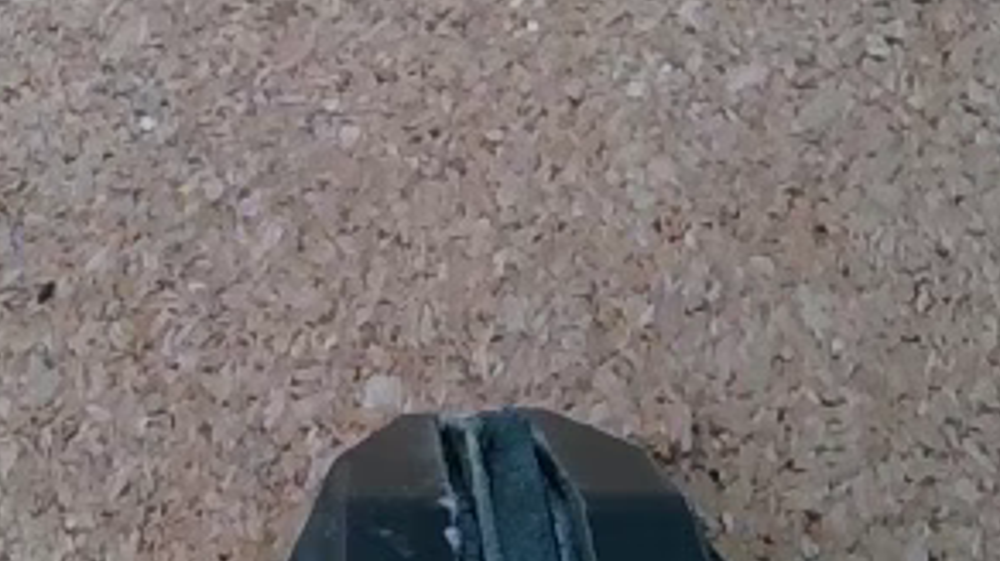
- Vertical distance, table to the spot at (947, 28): 0.0 cm
